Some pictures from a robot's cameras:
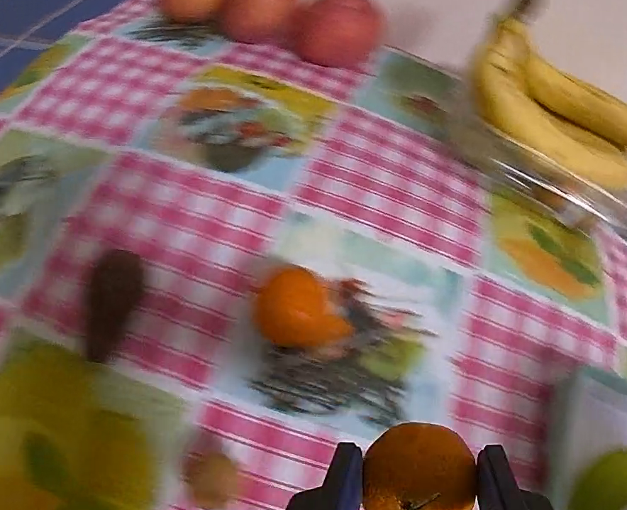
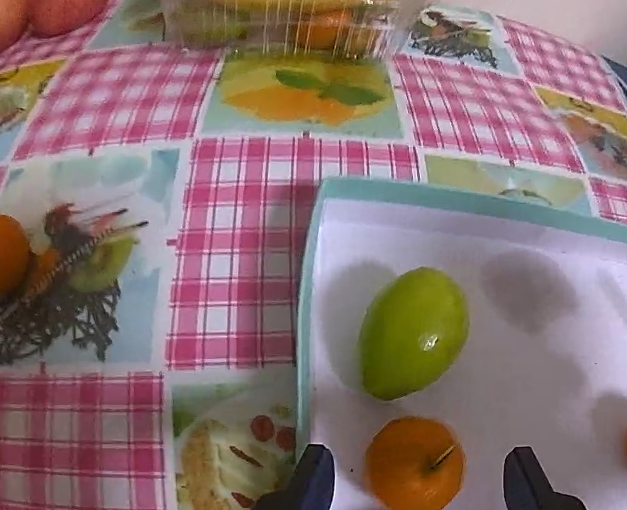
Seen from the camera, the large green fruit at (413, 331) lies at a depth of 0.148 m.
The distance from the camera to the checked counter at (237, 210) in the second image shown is 0.211 m.
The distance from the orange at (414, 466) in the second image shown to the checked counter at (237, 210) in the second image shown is 0.142 m.
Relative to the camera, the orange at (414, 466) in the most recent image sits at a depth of 0.126 m.
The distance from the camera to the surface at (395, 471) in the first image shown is 0.099 m.
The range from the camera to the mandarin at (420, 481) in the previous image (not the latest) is 0.096 m.
